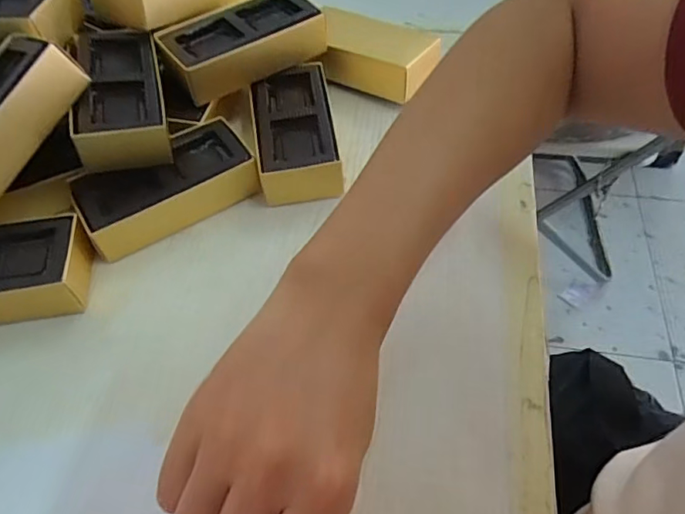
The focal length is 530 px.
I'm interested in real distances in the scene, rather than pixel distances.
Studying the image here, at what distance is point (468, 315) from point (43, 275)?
25.5cm

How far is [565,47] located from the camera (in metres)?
0.251

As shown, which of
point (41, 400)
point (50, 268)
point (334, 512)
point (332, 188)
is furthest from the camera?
point (332, 188)

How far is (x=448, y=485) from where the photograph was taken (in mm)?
257

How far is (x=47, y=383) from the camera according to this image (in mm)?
289

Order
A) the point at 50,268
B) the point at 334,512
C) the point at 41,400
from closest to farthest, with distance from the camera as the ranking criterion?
1. the point at 334,512
2. the point at 41,400
3. the point at 50,268

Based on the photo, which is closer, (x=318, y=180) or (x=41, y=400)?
(x=41, y=400)

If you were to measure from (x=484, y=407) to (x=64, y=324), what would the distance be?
250 mm

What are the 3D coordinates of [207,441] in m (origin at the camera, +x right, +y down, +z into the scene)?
(-0.045, 0.061, 0.172)

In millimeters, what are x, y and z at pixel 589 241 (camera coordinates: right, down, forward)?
(582, -35, 1257)

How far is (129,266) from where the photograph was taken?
0.342 m

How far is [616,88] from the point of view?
0.849ft

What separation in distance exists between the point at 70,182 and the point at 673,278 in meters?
1.255

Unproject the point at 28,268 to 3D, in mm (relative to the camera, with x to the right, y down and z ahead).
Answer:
(-188, 7, 311)

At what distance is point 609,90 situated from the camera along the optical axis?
26.0cm

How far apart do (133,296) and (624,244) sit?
1.242m

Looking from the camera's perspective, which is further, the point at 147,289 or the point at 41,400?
the point at 147,289

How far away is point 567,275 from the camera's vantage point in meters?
1.182

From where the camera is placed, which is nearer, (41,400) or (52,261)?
(41,400)

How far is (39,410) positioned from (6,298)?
0.228 ft

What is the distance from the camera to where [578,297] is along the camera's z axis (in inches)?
45.47

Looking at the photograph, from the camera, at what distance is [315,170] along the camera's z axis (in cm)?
34.5

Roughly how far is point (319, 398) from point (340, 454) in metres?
0.020
